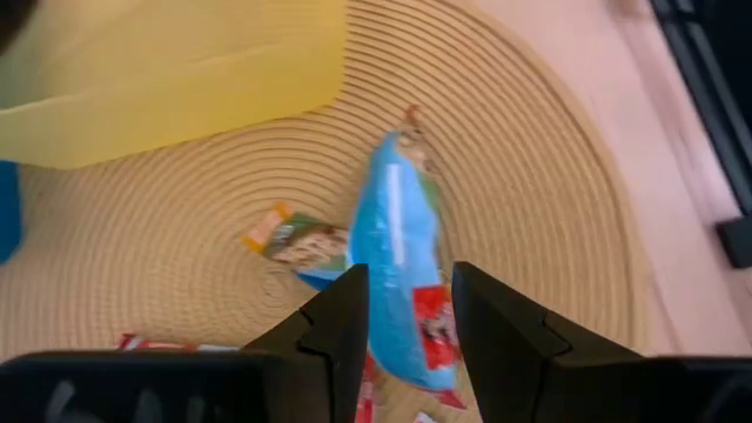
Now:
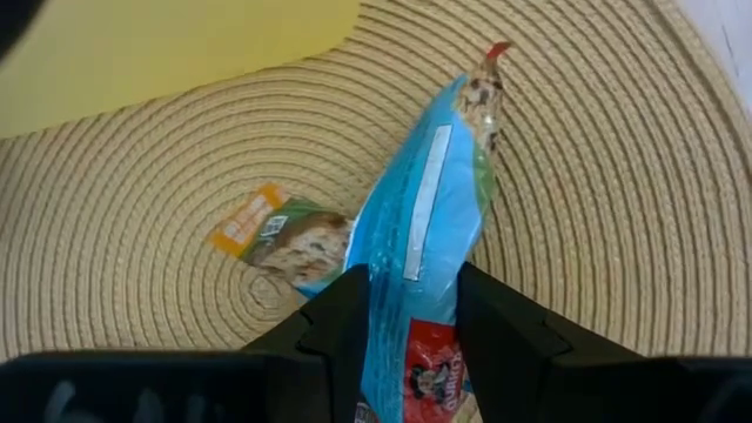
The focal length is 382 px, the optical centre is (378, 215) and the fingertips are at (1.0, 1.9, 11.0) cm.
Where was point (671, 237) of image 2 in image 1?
[565, 239]
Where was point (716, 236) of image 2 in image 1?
[594, 237]
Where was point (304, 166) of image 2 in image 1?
[303, 189]
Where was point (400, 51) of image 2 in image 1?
[373, 107]
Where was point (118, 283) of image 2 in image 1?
[153, 282]
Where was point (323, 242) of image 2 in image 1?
[319, 243]
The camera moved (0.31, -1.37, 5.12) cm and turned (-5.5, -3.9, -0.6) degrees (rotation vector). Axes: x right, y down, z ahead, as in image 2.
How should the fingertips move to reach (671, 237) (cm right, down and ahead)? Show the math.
In image 1: (565, 239)
Lens distortion: small
With the camera's turn undone = (565, 239) rotated by (5.5, 3.9, 0.6) degrees = (598, 205)
Parallax in x = 598 - 671 = -73 px
Pixels from centre = 598 - 378 = 220 px
Depth = (focal length * move right - pixels from centre * move ahead) / parallax = (382 * 0.31 - 220 * 5.12) / (-73) = (118.42 - 1126.4) / (-73) = -1007.98 / (-73) = 13.8 cm
Right of the camera = (x - centre x) * depth / focal length = (671 - 378) * 13.8 / 382 = 10.6 cm
Down from the camera = (y - centre y) * depth / focal length = (237 - 215) * 13.8 / 382 = 0.8 cm
From the fingertips = (right, down, depth) - fingertips = (10.6, 0.8, 13.8) - (1.0, 1.9, 11.0) = (9.6, -1.1, 2.8) cm
Between the fingers? no
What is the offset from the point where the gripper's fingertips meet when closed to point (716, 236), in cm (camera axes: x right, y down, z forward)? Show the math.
In image 1: (594, 237)
Lens distortion: small
With the camera's turn undone = (594, 237) rotated by (5.5, 3.9, 0.6) degrees = (629, 203)
Parallax in x = 629 - 716 = -87 px
Pixels from centre = 629 - 378 = 251 px
Depth = (focal length * move right - pixels from centre * move ahead) / parallax = (382 * 0.31 - 251 * 5.12) / (-87) = (118.42 - 1285.12) / (-87) = -1166.7 / (-87) = 13.4 cm
Right of the camera = (x - centre x) * depth / focal length = (716 - 378) * 13.4 / 382 = 11.9 cm
Down from the camera = (y - centre y) * depth / focal length = (236 - 215) * 13.4 / 382 = 0.7 cm
From the fingertips = (right, down, depth) - fingertips = (11.9, 0.7, 13.4) - (1.0, 1.9, 11.0) = (10.9, -1.2, 2.4) cm
Between the fingers? no
